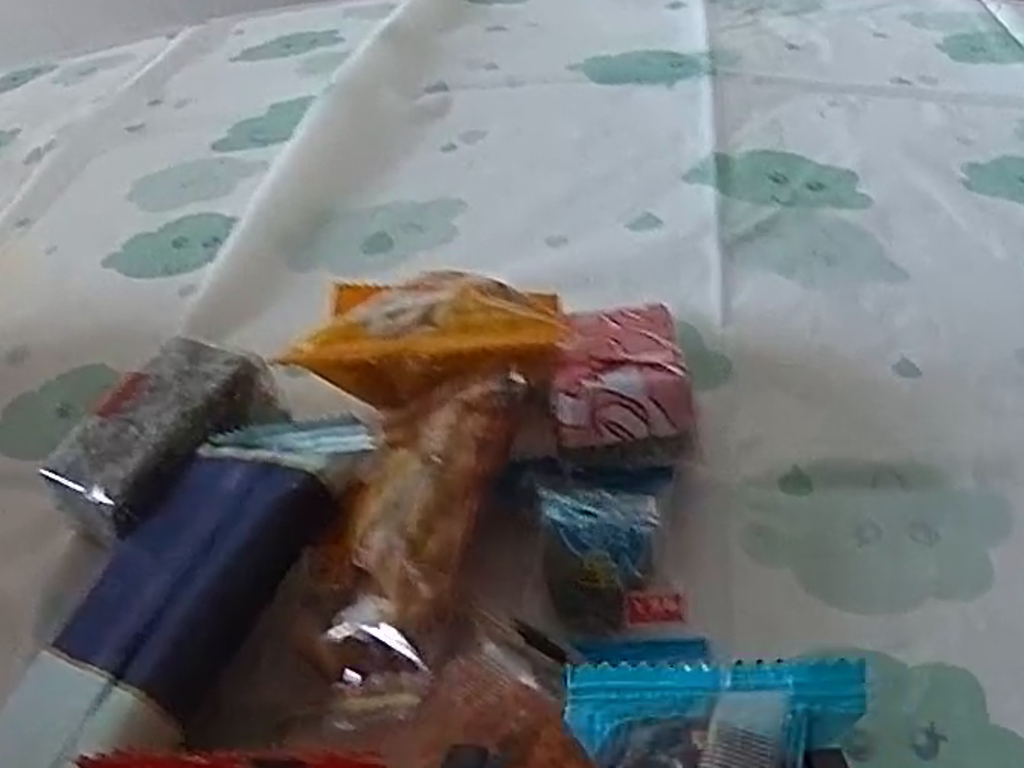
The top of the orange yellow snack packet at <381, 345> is 4.0 centimetres above the work surface.
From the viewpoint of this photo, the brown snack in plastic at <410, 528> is 17.9 centimetres away.
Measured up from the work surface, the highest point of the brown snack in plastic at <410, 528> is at 3.5 centimetres.
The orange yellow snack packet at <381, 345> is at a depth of 20.8 centimetres.
